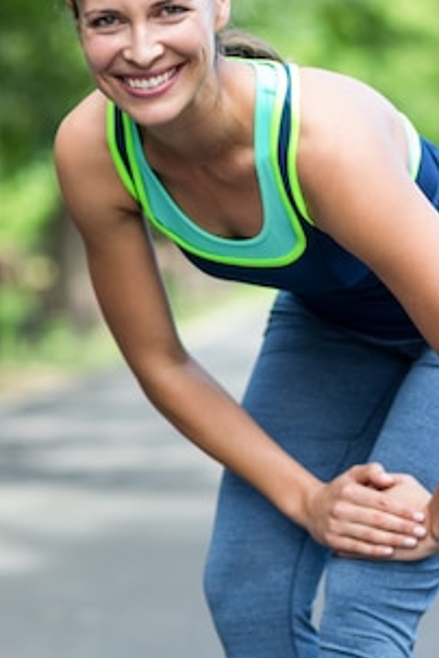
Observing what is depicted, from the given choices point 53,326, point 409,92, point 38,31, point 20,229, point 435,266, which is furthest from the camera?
point 409,92

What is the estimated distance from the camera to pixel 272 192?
5.74 meters

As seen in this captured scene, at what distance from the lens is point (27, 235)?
67.5m

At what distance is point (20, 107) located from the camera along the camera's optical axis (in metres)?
40.8

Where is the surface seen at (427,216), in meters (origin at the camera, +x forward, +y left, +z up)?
(5.60, -0.30, 0.16)

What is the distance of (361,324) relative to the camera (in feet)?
21.2

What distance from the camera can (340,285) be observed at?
20.1ft

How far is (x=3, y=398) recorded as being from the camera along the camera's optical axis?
110 feet

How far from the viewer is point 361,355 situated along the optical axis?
21.7 feet

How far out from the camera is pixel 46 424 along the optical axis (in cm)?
2863

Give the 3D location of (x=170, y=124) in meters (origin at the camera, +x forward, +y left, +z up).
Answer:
(5.74, 0.07, 0.30)

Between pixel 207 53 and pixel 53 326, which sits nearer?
pixel 207 53

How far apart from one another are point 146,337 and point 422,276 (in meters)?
0.97

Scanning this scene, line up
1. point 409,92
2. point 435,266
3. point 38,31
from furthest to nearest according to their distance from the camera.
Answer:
point 409,92 → point 38,31 → point 435,266

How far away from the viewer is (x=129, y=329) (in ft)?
21.3

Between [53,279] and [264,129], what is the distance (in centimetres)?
5000

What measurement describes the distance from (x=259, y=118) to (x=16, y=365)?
34.7m

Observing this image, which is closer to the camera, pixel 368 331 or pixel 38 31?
pixel 368 331

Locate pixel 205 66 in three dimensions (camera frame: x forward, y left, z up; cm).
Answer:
(573, 2, 38)

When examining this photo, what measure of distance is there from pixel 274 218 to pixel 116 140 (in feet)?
1.21

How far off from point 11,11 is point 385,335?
2865 cm

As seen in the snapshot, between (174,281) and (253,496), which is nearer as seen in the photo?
(253,496)

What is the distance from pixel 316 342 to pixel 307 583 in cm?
41
